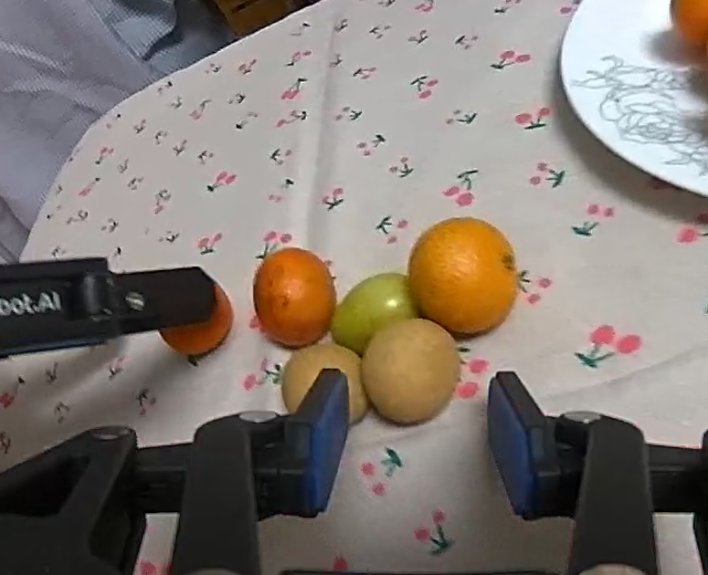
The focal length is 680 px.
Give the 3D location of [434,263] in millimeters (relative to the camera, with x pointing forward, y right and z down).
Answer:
(188, 22, -7)

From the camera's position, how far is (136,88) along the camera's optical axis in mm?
638

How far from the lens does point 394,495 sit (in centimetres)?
17.9

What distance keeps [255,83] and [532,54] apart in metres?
0.177

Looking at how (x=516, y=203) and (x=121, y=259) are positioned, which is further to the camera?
(x=121, y=259)

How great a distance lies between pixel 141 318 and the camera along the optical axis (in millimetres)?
194

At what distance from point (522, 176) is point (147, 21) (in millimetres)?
538

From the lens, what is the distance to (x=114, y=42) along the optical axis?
23.94 inches

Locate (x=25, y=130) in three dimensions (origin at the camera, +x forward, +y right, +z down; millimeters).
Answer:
(656, -355, -160)

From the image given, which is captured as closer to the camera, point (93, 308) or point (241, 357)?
point (93, 308)

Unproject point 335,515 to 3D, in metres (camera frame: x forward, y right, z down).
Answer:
(0.184, -0.006, 0.064)

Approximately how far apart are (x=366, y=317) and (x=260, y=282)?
43 mm

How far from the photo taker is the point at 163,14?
64.0cm

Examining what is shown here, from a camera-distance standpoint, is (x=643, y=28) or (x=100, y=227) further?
(x=100, y=227)

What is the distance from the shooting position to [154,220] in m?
0.344

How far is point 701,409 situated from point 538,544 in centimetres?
5.2

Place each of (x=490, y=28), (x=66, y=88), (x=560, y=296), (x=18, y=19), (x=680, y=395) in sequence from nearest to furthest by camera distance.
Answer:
(x=680, y=395)
(x=560, y=296)
(x=490, y=28)
(x=18, y=19)
(x=66, y=88)

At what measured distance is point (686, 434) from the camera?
148 millimetres

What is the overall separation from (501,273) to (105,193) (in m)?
0.289

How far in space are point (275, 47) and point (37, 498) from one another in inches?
14.50

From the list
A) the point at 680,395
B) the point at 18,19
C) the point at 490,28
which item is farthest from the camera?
the point at 18,19

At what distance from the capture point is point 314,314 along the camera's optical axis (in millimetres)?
219

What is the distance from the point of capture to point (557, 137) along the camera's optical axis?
0.239 metres
